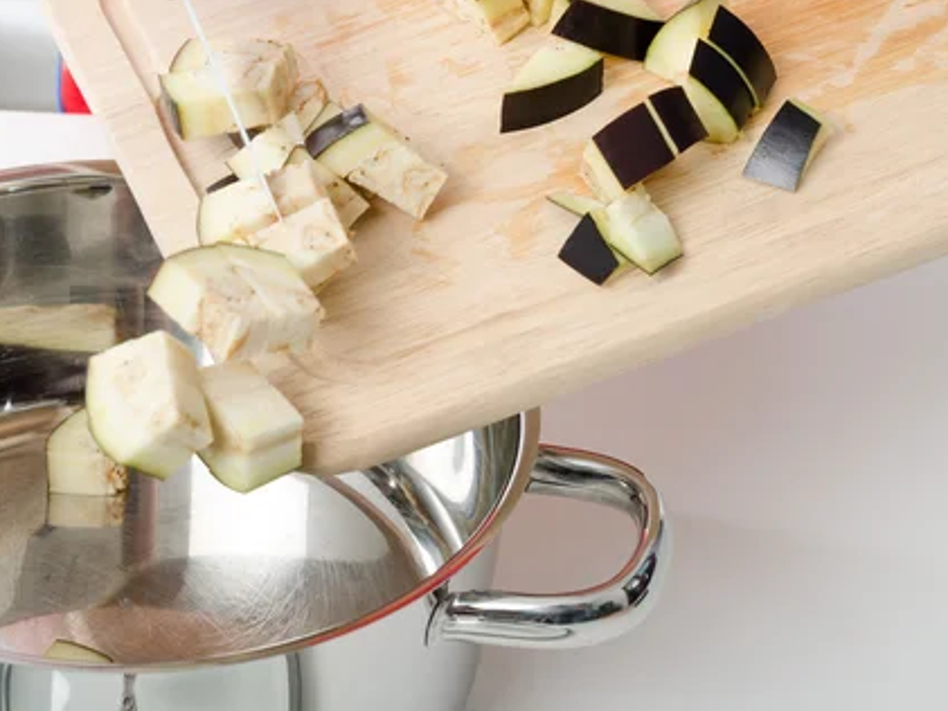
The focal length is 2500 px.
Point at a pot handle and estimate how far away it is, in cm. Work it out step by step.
Position in the image: (584, 604)
Edges: (487, 644), (654, 487)
Size in the image = √((654 - 487)² + (644 - 487)²) = 229 px
True size ≈ 6.2 cm
Depth = focal length · true size / size in the image = 2500 · 6.2 / 229 = 67.7 cm
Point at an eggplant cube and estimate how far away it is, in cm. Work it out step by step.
Position in the image: (237, 300)
Edges: (154, 277), (318, 322)
Size in the image = √((318 - 154)² + (322 - 277)²) = 170 px
True size ≈ 4.9 cm
Depth = focal length · true size / size in the image = 2500 · 4.9 / 170 = 72.1 cm
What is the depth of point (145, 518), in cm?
83.5
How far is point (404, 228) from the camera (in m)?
0.77
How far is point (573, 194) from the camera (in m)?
0.78
